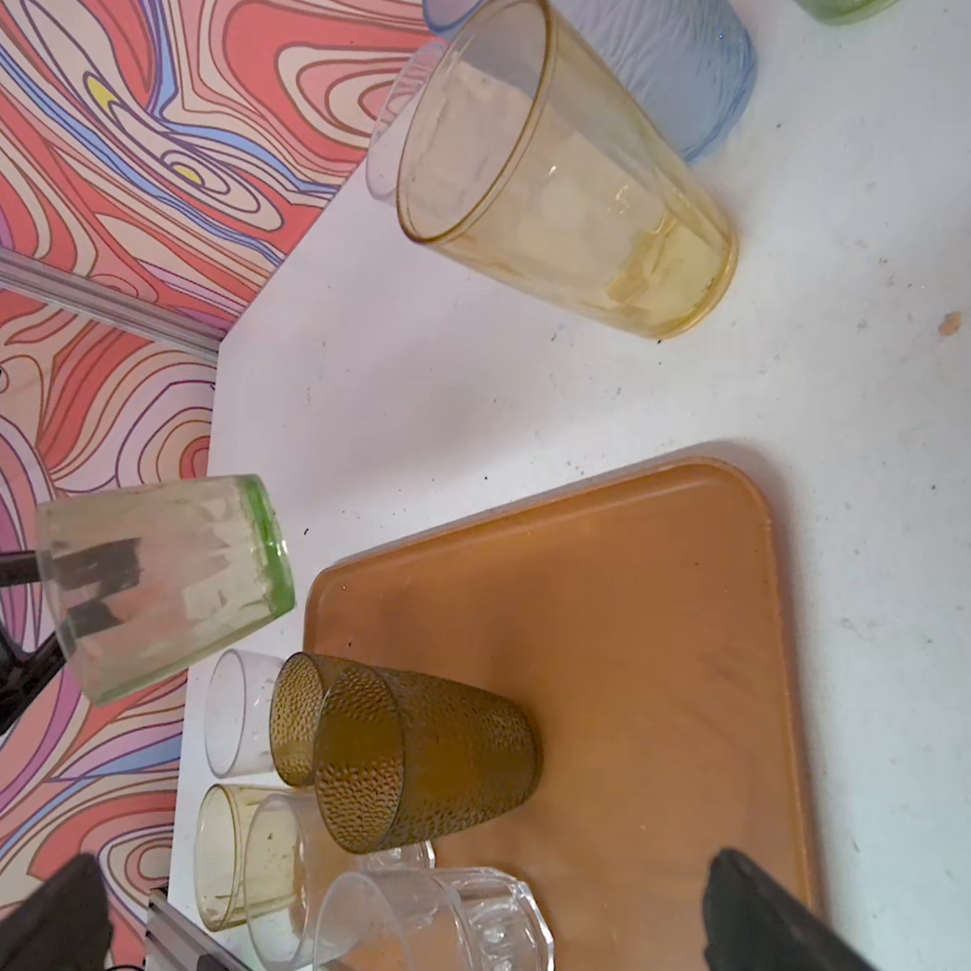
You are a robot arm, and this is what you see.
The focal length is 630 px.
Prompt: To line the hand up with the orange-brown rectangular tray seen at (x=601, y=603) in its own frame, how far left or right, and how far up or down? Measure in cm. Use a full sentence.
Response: The alignment correction needed for the orange-brown rectangular tray seen at (x=601, y=603) in the gripper frame is 10.4 cm to the right and 8.1 cm down.

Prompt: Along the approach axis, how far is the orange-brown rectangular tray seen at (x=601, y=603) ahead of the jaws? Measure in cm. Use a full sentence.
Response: The approach depth from the fingertips to the orange-brown rectangular tray seen at (x=601, y=603) is about 19.5 cm.

